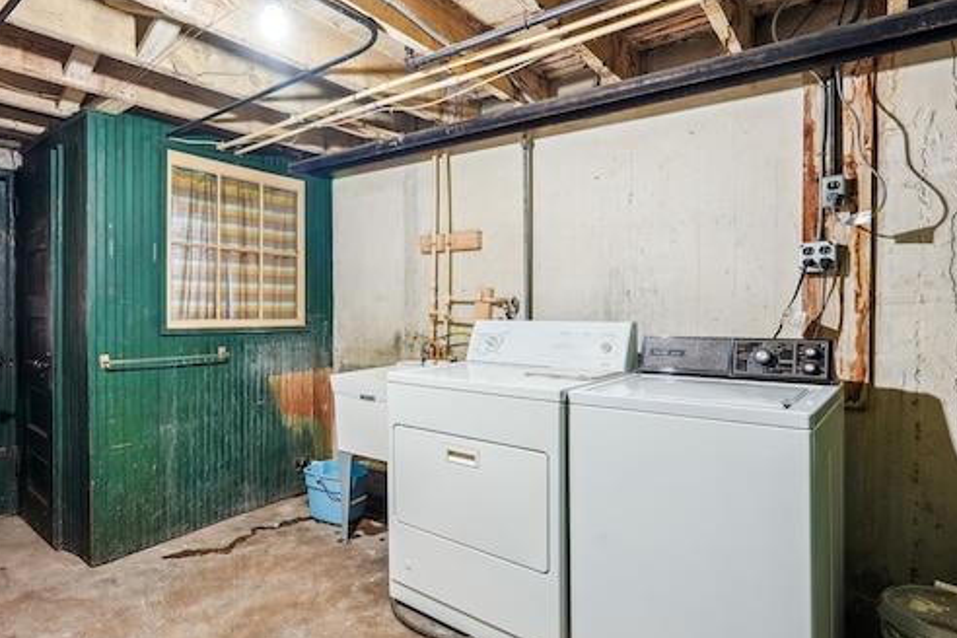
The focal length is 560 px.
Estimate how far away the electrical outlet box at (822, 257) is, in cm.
212.9
